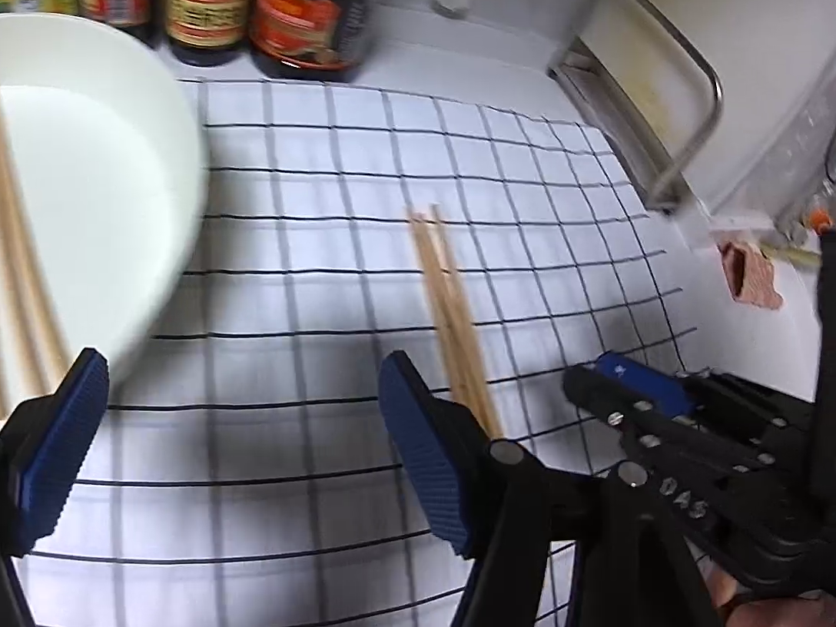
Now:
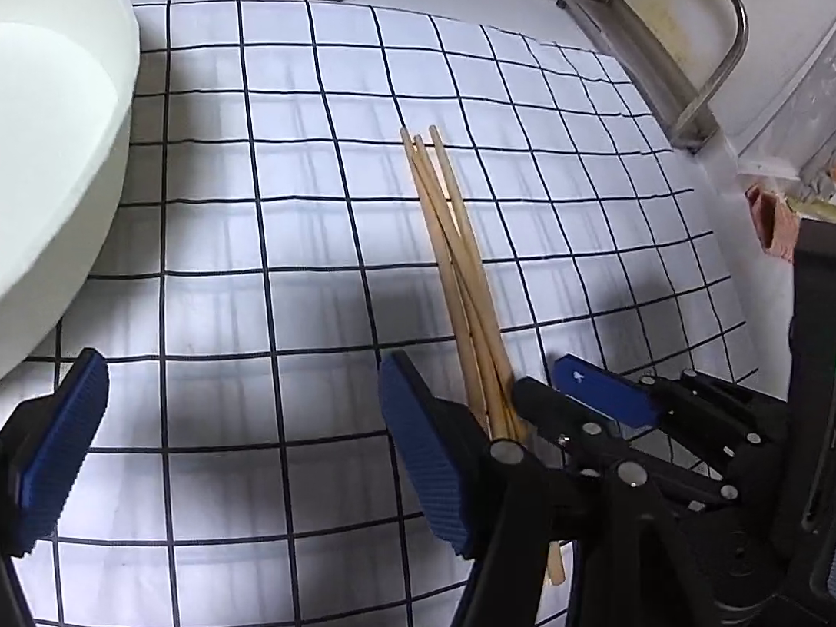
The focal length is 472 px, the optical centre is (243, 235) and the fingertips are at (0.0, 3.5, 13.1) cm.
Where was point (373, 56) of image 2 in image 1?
[384, 138]
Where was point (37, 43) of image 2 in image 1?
[84, 111]
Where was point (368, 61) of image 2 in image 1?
[379, 143]
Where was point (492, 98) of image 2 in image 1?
[486, 176]
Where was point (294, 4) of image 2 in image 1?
[315, 87]
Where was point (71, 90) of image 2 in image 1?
[121, 161]
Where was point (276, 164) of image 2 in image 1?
[301, 240]
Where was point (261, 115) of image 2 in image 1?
[288, 194]
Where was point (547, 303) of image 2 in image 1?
[528, 358]
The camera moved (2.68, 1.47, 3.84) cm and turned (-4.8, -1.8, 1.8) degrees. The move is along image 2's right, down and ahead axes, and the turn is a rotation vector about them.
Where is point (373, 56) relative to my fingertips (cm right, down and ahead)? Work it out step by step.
Match in image 1: (384, 138)
Lens distortion: too large to triangulate
Depth: about 28.8 cm
Right of the camera: about 8.6 cm
Down from the camera: about -11.9 cm
From the fingertips = (right, down, depth) - fingertips = (8.6, -11.9, 28.8) - (0.0, 3.5, 13.1) = (8.6, -15.4, 15.7) cm
Would the fingertips close on that exact spot? no
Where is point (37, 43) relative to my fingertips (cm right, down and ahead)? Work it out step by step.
Match in image 1: (84, 111)
Lens distortion: too large to triangulate
Depth: about 25.5 cm
Right of the camera: about -12.8 cm
Down from the camera: about -11.9 cm
From the fingertips = (right, down, depth) - fingertips = (-12.8, -11.9, 25.5) - (0.0, 3.5, 13.1) = (-12.8, -15.4, 12.4) cm
Would the fingertips close on that exact spot? no
